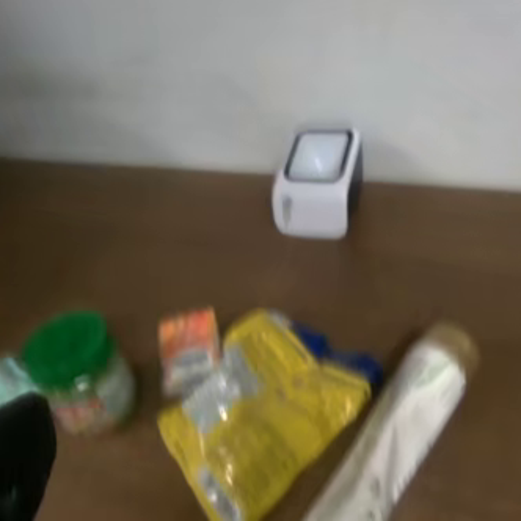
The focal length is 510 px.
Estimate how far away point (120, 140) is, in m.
0.82
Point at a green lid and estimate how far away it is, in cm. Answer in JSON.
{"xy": [68, 349], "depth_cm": 38.2}
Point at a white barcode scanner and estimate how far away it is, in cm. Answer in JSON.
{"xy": [319, 176], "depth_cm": 58.3}
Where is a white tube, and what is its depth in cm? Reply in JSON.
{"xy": [413, 408], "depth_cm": 33.6}
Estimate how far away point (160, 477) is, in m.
0.38
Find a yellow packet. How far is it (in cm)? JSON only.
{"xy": [270, 408], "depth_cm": 37.6}
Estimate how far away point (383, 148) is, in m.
0.66
